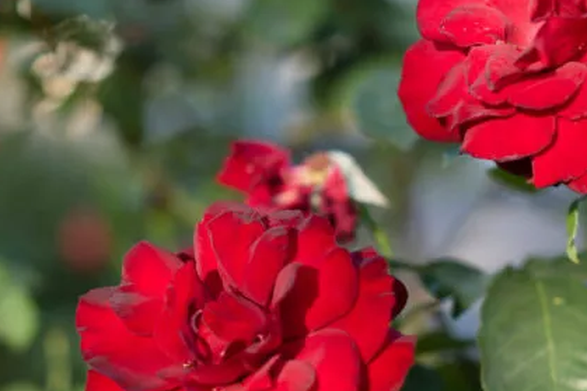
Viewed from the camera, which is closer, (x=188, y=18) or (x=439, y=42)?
(x=439, y=42)

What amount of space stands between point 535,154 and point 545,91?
0.02m

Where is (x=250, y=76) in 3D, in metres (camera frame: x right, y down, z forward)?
(-0.07, -0.18, 1.50)

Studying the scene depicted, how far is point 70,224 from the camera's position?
171cm

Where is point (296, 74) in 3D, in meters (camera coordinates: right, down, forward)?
(0.00, -0.14, 1.15)

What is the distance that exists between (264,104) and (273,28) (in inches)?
28.9

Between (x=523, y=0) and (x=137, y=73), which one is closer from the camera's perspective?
(x=523, y=0)

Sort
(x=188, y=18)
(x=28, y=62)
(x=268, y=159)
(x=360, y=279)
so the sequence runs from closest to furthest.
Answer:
1. (x=360, y=279)
2. (x=268, y=159)
3. (x=28, y=62)
4. (x=188, y=18)

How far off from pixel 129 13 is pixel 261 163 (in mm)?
642

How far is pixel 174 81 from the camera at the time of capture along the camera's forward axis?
3.89 ft

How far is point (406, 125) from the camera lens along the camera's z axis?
19.5 inches

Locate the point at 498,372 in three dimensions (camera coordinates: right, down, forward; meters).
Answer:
(0.08, 0.07, 0.41)

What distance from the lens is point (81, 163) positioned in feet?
6.79

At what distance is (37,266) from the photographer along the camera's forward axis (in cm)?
155

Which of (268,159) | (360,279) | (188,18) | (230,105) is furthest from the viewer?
(230,105)

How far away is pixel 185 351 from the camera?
1.03 feet

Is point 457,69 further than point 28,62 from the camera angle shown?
No

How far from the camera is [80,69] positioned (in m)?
1.01

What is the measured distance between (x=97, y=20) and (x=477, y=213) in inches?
20.0

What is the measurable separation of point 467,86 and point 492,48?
2 cm

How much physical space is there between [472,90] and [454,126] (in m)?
0.01

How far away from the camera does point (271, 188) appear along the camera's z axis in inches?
17.3

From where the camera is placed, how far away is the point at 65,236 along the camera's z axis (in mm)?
1698
